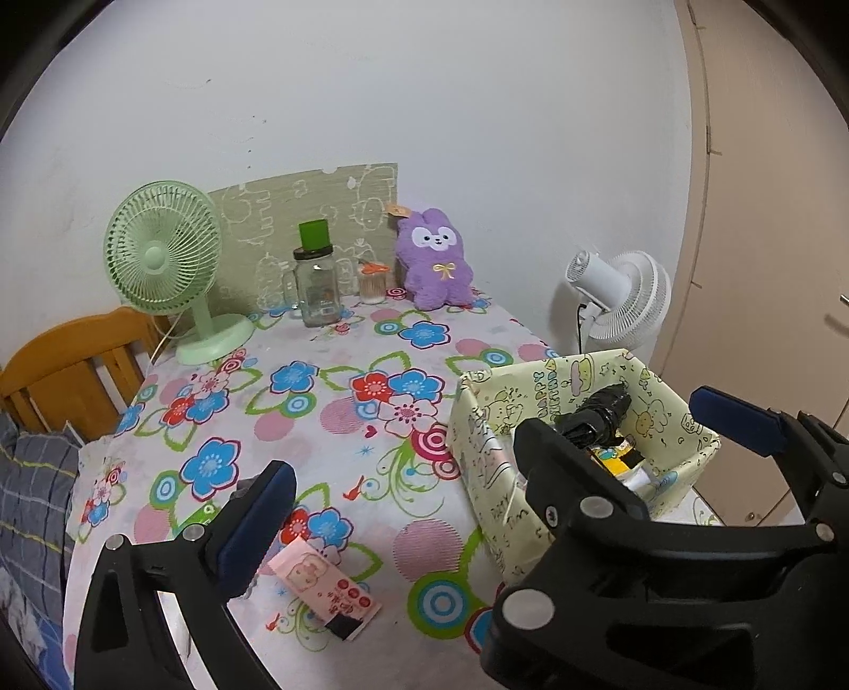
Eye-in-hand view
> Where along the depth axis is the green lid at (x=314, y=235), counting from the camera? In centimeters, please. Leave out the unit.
49.5
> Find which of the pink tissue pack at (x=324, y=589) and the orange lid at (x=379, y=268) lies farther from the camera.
orange lid
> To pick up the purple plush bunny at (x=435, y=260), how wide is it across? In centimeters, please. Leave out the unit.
13.2
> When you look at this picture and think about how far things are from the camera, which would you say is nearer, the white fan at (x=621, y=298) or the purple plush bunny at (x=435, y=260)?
purple plush bunny
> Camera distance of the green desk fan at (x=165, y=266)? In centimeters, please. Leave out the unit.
34.3
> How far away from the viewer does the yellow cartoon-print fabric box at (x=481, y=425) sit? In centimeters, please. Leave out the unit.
22.2
